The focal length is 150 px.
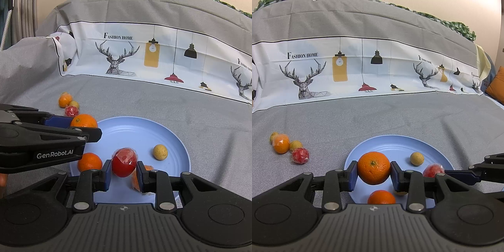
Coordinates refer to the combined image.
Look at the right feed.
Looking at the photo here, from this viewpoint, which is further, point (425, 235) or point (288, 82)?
point (288, 82)

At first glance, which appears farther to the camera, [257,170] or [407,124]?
[407,124]

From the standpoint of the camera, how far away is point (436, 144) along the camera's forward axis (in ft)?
1.13

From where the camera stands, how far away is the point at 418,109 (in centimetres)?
49.7

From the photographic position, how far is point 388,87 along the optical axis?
64.0 centimetres

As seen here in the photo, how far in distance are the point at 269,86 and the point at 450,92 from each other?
943 mm

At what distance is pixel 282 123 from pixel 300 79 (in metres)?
0.25

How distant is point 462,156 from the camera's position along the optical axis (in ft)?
1.01

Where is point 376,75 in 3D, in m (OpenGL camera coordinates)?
(-0.004, 0.234, -0.639)

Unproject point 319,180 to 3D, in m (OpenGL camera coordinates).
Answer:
(-0.041, -0.039, -0.091)

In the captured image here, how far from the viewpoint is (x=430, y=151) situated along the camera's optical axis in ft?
0.95

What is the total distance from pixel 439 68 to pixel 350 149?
76.1 cm

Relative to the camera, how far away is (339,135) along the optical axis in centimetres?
32.6

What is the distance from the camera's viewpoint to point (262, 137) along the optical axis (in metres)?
0.26

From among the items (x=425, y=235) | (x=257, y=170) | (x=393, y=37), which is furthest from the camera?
(x=393, y=37)

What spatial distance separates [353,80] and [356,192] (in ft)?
1.63

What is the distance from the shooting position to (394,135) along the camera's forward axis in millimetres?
307
